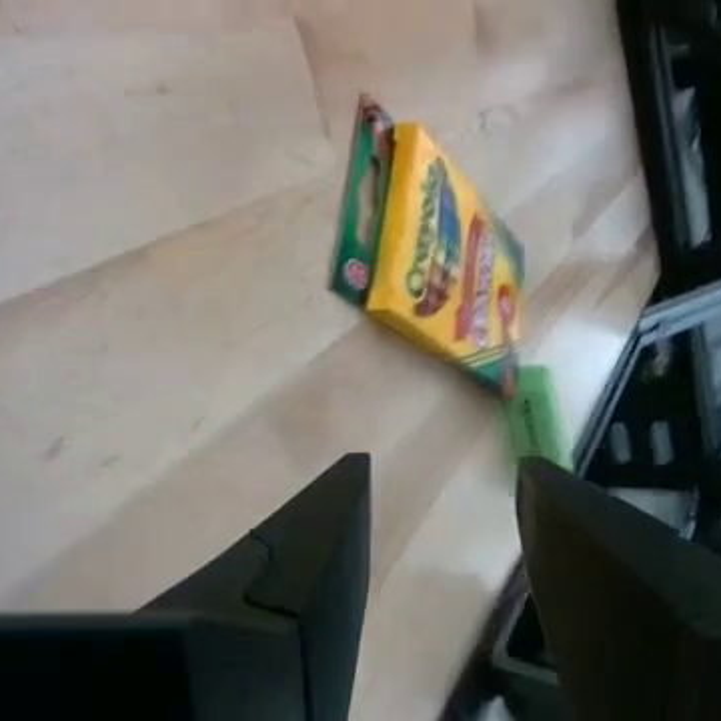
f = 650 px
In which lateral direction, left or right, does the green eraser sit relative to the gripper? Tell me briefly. I'd say right.
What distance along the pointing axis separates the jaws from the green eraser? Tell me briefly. The green eraser: 17.2 cm.
